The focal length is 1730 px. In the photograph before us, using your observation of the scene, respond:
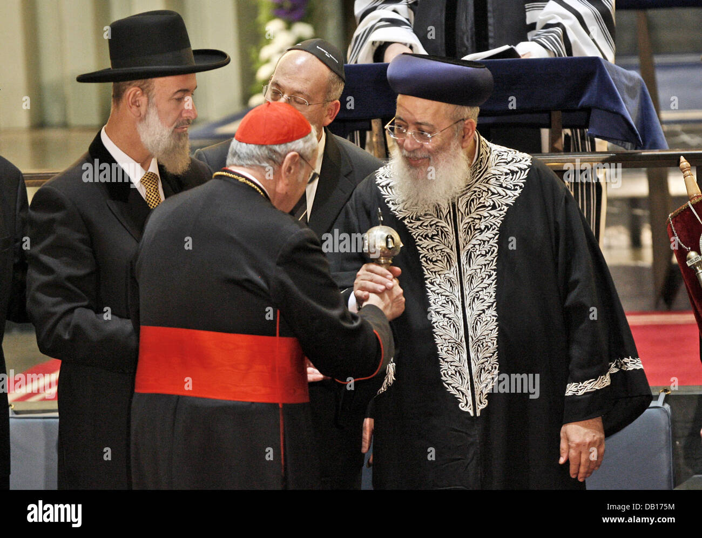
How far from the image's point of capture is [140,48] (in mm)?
5312

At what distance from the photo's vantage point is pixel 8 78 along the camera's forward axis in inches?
683

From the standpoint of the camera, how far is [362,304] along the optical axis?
4.95 m

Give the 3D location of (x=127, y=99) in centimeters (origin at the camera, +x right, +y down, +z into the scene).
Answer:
(-66, -50, 514)

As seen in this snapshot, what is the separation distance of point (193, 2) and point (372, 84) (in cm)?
1184

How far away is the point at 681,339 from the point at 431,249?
14.2ft

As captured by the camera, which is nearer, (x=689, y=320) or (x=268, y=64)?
(x=689, y=320)

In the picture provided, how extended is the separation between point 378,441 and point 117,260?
1.02 metres

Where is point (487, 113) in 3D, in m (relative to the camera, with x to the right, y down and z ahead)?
(0.51, -0.58, 6.49)

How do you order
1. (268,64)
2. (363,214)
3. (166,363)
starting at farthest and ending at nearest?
(268,64) → (363,214) → (166,363)

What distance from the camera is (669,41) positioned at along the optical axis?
2089cm

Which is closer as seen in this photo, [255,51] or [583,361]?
[583,361]

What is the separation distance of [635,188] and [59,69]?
22.0ft

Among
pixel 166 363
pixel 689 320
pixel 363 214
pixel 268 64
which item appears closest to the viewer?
pixel 166 363

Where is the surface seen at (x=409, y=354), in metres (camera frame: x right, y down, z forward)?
(0.18, 0.26, 5.27)

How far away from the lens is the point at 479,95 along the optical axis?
5312 millimetres

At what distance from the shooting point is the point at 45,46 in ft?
57.3

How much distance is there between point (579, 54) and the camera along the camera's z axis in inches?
277

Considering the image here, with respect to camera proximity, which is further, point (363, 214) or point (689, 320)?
point (689, 320)

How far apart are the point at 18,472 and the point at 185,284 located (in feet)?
9.39

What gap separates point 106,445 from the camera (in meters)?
5.11

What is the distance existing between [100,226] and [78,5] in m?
12.8

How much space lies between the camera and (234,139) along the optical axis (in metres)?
4.71
